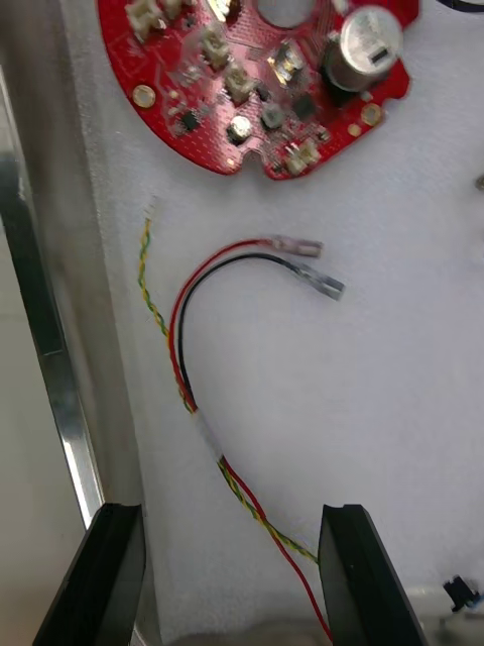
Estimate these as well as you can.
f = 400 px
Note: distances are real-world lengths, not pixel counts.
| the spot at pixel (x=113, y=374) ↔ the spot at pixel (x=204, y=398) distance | 4cm |
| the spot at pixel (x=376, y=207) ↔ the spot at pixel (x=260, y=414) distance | 9cm |
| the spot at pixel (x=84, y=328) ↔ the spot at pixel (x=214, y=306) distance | 5cm |
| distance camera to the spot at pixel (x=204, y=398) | 16cm |
